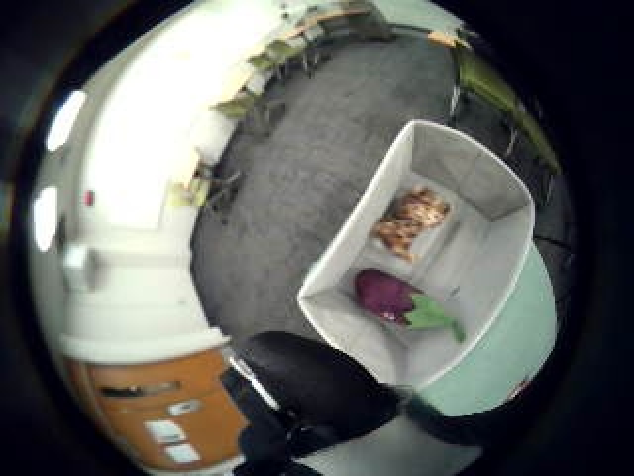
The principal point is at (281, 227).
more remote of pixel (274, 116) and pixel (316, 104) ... Pixel (274, 116)
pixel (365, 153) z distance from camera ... 105.5 cm
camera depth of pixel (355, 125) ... 112.2 cm
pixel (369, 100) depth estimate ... 107.4 cm
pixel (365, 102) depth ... 109.3 cm
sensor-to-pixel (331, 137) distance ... 123.5 cm
